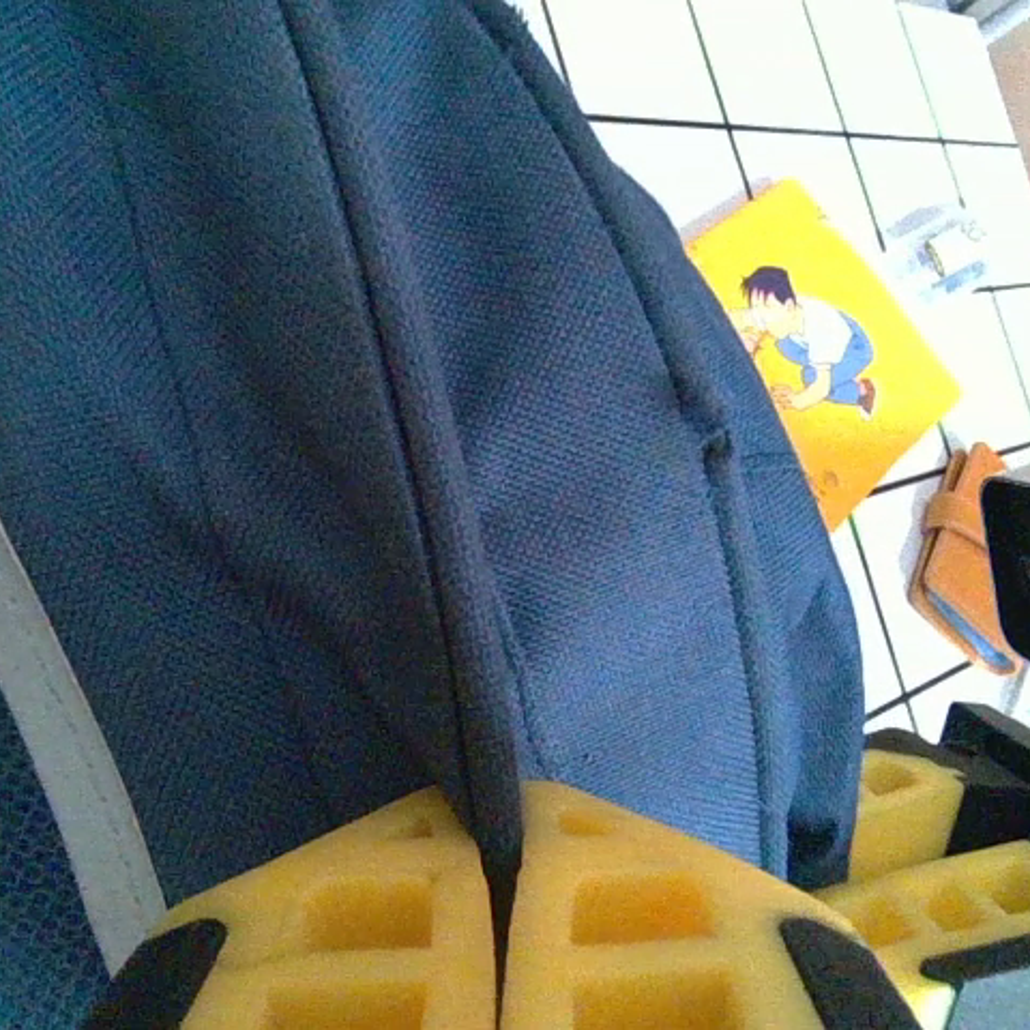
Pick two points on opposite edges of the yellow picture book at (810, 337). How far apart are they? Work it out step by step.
Real size ≈ 14.3 cm
Edges: (727, 217), (895, 460)
Size in the image = √((895 - 727)² + (460 - 217)²) = 295 px
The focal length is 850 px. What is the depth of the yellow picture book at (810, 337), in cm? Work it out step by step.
Distance = focal length · real size / size in the image = 850 · 14.3 / 295 = 41.2 cm
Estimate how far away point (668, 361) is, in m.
0.10
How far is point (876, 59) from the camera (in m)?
0.52
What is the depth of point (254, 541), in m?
0.09
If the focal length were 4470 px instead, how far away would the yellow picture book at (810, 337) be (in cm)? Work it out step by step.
Distance = focal length · real size / size in the image = 4470 · 14.3 / 295 = 216.7 cm
